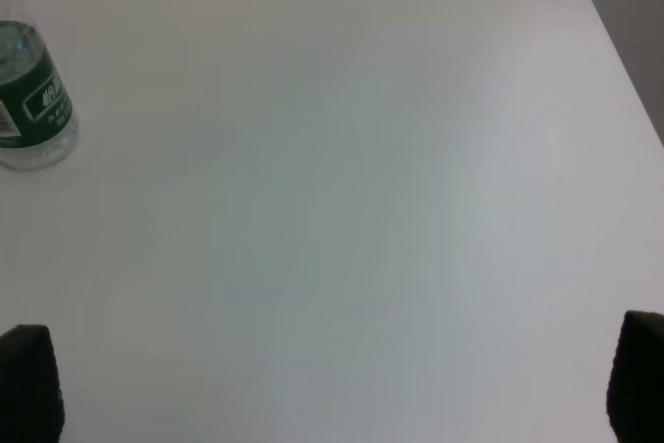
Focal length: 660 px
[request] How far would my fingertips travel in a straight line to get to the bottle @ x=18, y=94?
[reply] About 33.0 cm
